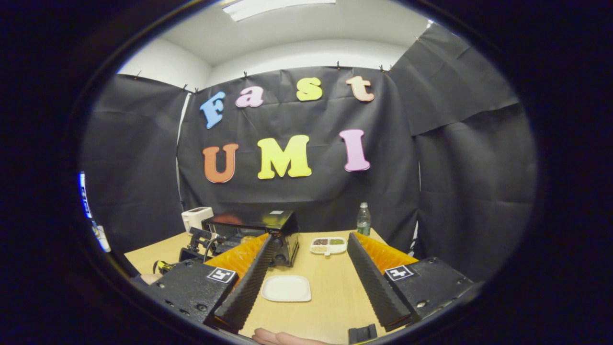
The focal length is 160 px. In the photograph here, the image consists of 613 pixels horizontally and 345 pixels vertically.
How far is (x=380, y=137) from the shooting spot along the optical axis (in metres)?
0.96

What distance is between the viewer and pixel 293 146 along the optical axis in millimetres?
1005

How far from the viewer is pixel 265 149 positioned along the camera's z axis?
101.3 centimetres

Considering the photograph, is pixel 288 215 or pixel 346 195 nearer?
pixel 288 215

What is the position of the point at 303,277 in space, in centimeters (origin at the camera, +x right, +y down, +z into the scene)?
(-1.4, 39.0, 41.5)

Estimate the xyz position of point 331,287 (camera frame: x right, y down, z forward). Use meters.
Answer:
(0.074, 0.387, 0.348)

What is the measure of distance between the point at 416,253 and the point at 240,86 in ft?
6.98

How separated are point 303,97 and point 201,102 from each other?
3.192 feet

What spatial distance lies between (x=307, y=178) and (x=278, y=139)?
0.37m

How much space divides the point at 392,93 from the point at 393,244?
1348 millimetres

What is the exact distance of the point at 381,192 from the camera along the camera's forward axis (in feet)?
3.06

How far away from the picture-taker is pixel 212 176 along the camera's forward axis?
101.9 cm

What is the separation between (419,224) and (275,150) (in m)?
1.20

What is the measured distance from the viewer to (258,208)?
3.219ft

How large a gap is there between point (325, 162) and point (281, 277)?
2.530 ft

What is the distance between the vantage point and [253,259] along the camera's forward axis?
0.10 meters

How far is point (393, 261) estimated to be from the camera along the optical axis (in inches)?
3.20

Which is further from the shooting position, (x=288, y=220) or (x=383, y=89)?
(x=383, y=89)

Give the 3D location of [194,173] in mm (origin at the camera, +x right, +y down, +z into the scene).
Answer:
(-936, -25, 1023)

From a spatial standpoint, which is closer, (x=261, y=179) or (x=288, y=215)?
(x=288, y=215)

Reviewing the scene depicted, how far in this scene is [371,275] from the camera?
2.94 inches
